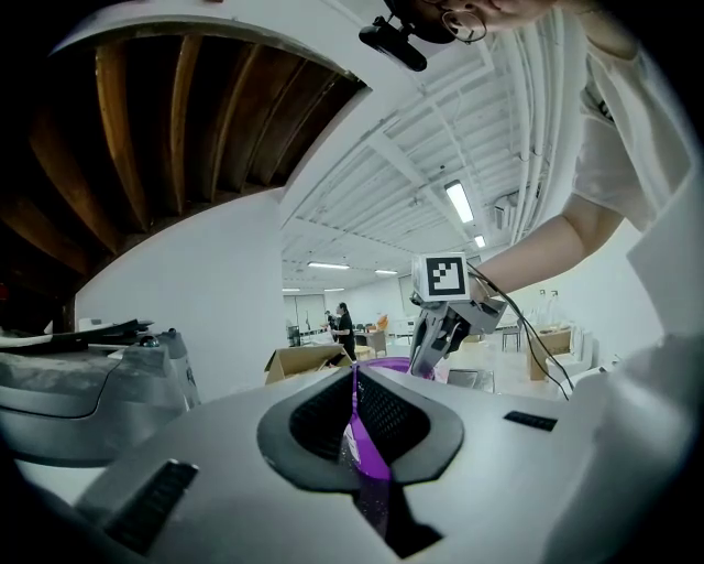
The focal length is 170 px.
the surface at (330,362) vs the surface at (395,388) nearer camera ... The surface at (395,388).
the surface at (331,217) vs the surface at (227,155) nearer camera ... The surface at (227,155).
the surface at (201,234) vs the surface at (388,288) nearer camera ... The surface at (201,234).
the surface at (246,278) distance from lens ... 1.298 metres.
